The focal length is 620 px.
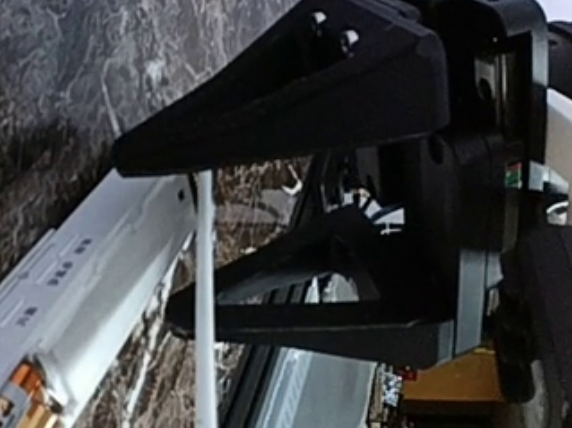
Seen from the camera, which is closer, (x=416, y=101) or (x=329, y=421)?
(x=416, y=101)

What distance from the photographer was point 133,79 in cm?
20.4

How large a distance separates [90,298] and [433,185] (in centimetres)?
9.0

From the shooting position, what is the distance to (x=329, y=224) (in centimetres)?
20.5

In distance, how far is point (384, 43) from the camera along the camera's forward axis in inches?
5.09

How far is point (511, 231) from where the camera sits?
156 mm

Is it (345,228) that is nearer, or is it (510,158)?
(510,158)

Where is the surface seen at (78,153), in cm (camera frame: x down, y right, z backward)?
(-1.7, -6.1, -17.2)

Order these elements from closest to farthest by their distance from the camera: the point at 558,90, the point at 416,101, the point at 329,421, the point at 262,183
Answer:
the point at 416,101
the point at 558,90
the point at 262,183
the point at 329,421

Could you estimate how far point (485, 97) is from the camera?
144mm

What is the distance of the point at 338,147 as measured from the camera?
13.6cm

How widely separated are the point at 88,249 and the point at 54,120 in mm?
41

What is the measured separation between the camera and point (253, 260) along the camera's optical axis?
19.3cm

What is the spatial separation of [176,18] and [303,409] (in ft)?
1.108

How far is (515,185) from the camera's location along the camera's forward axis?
14.9cm

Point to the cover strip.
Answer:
[203, 326]

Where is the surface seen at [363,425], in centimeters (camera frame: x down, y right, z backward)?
(31.3, 11.9, -87.8)

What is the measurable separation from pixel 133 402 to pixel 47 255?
0.282ft
